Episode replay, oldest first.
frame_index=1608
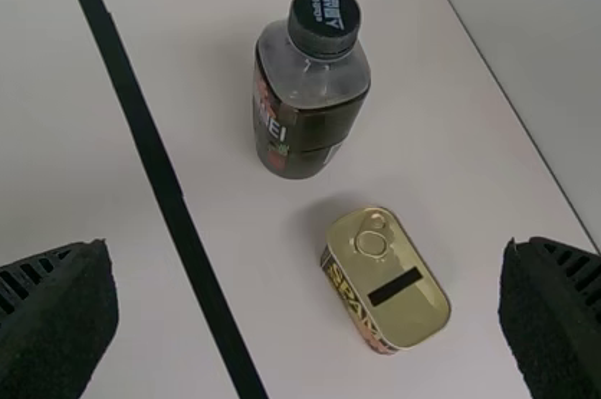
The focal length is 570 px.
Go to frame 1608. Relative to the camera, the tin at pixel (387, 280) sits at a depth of 38.9 cm.
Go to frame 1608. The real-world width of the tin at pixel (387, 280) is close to 6.3 cm.
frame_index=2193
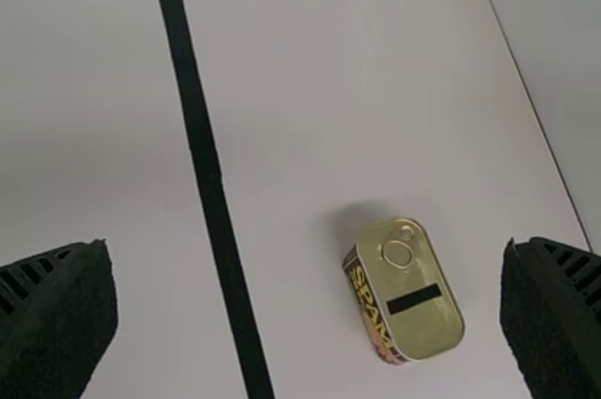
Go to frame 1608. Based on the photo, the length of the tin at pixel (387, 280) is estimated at 10.2 cm.
